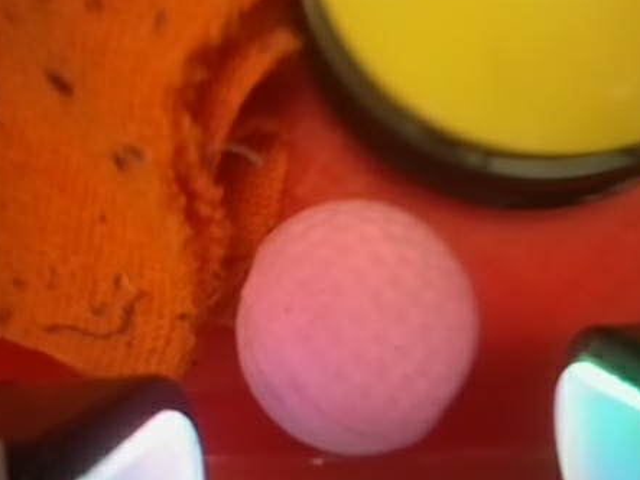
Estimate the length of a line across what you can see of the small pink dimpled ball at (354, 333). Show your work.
Real size ≈ 4.0 cm
Endpoints: (312, 445), (402, 210)
Size in pixels = √((402 - 312)² + (445 - 210)²) = 252 px
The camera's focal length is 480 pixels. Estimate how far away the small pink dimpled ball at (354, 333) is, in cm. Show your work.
Depth = focal length × real size / size in pixels = 480 × 4.0 / 252 = 7.6 cm
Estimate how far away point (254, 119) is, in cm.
8.3
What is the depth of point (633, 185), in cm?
9.0
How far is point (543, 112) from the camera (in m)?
0.07
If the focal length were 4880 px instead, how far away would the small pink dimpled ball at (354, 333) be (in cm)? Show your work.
Depth = focal length × real size / size in pixels = 4880 × 4.0 / 252 = 77.5 cm
